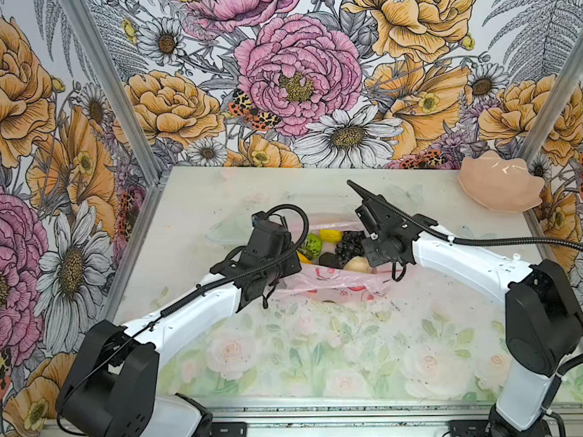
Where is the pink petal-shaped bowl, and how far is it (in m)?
(503, 183), 1.210 m
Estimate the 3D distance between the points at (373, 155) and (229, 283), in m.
0.773
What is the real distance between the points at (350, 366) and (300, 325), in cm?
15.4
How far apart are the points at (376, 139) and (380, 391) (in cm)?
70.8
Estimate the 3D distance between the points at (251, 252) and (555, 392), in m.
0.521
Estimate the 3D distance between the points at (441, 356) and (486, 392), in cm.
11.2
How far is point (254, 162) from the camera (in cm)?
125.4
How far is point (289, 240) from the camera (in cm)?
71.6
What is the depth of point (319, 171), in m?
1.271
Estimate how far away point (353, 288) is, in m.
0.859
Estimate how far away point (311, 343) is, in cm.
88.5
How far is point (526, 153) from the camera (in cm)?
119.5
